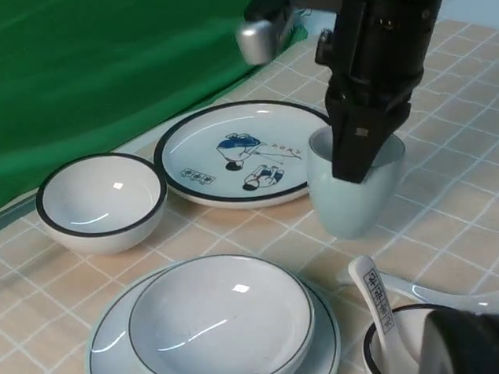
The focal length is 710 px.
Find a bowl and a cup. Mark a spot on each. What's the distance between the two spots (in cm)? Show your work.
Bowl: pixel (222, 316), depth ≈ 54.1 cm
Cup: pixel (348, 202), depth ≈ 52.5 cm
Gap across the image ≈ 12.8 cm
Depth gap = 54.1 - 52.5 = 1.6 cm
Straight-line distance = sqrt(gap across the image^2 + depth gap^2) = sqrt(12.8^2 + 1.6^2) = 12.9 cm
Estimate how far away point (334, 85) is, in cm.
46.7
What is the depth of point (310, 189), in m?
0.549
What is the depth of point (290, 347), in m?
0.478
